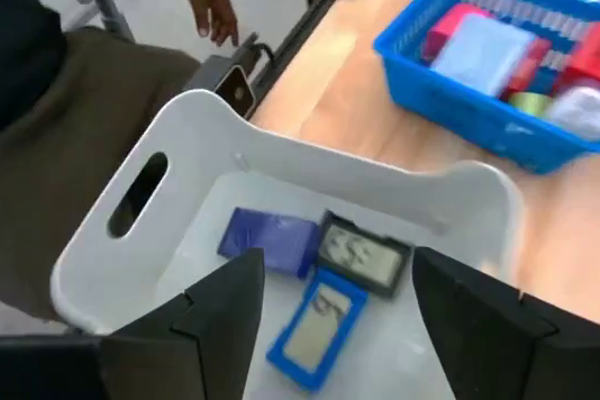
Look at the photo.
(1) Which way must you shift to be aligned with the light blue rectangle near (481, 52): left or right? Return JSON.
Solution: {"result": "right"}
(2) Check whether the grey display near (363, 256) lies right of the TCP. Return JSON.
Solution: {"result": true}
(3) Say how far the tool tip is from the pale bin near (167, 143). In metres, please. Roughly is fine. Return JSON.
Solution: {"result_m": 0.15}
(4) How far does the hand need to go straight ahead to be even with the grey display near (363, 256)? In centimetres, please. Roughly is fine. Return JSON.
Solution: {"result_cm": 10}
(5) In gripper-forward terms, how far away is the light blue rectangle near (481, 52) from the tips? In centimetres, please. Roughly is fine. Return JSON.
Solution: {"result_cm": 15}
